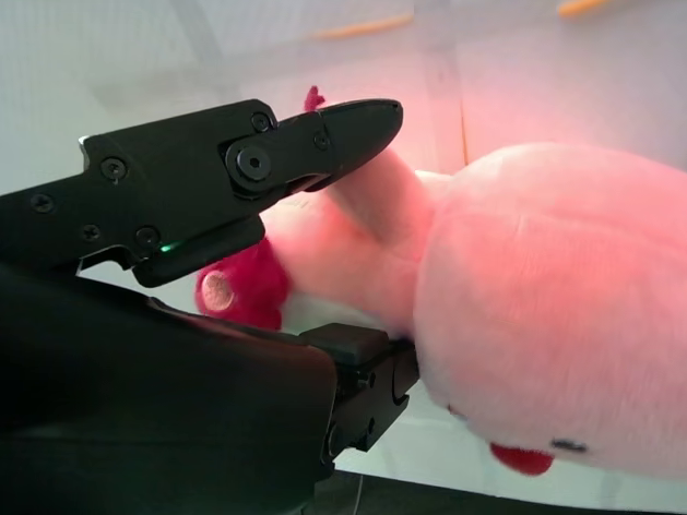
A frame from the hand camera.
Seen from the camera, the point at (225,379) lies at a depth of 0.067 meters.
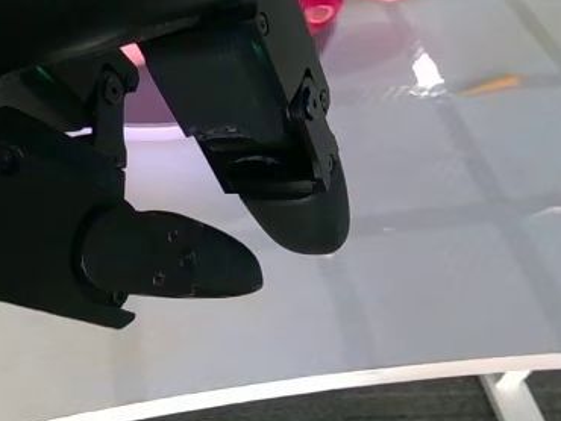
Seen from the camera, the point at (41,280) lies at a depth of 0.094 meters.
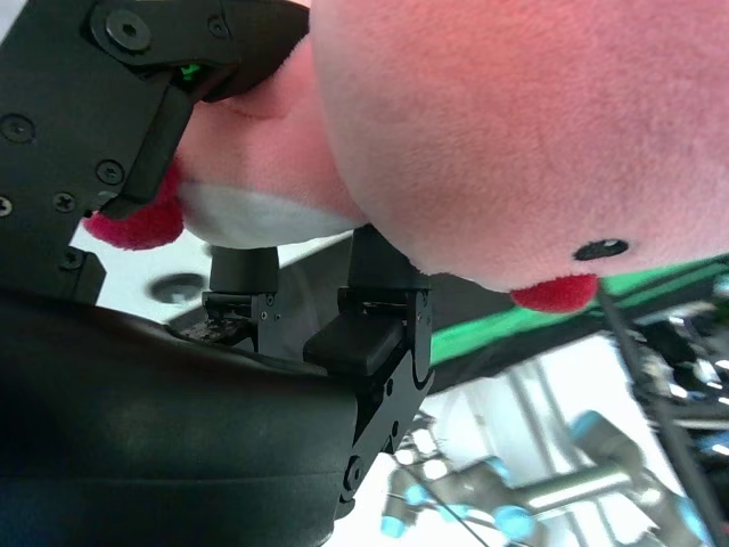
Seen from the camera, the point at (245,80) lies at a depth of 0.087 meters.
